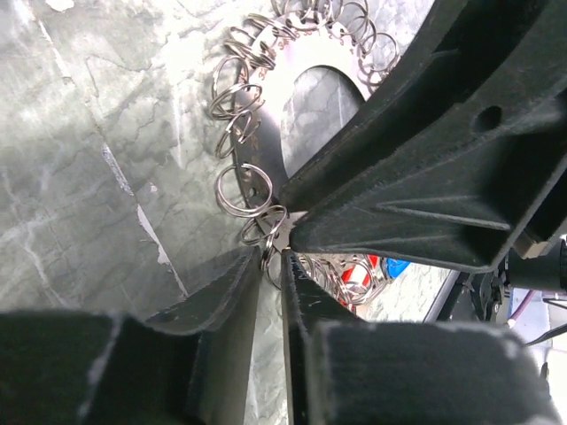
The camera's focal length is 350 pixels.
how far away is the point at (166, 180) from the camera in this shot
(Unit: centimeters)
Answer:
12.5
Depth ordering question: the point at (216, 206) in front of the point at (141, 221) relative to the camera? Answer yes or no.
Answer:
No
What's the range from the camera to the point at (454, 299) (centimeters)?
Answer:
33.5
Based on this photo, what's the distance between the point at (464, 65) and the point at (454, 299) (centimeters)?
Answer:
26.9
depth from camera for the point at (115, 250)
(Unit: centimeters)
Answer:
11.2
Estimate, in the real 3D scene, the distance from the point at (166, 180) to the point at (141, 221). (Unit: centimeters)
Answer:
1.7
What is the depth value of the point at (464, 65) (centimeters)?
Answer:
12.7
